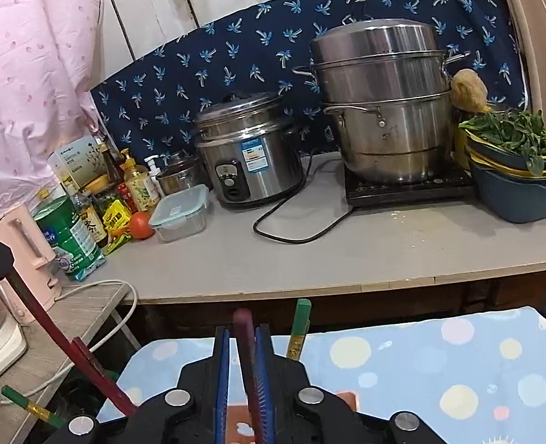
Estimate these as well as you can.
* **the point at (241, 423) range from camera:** 21 cm
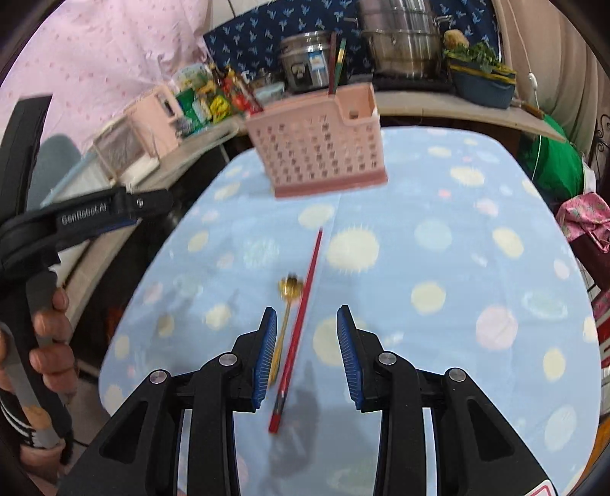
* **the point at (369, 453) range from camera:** 13 cm
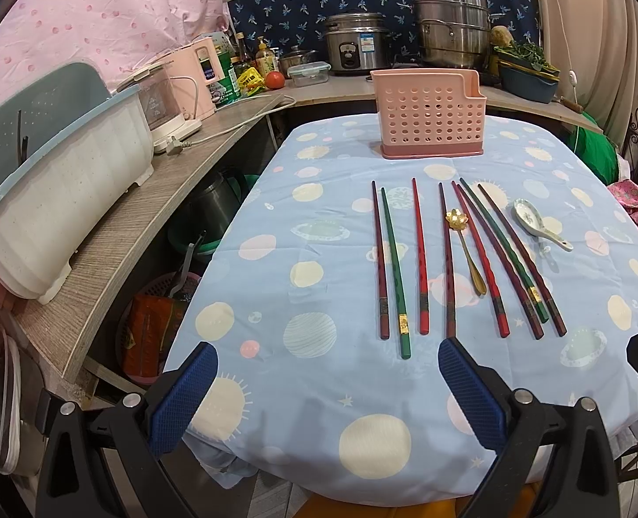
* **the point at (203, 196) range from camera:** 60 cm
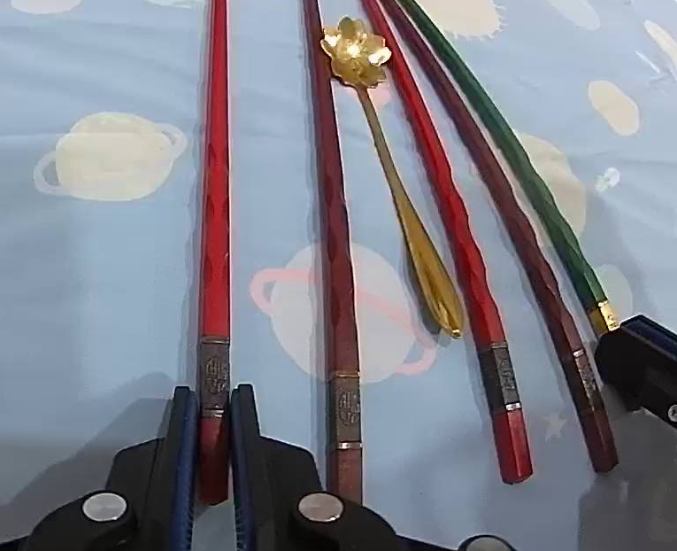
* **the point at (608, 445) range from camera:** 15 cm
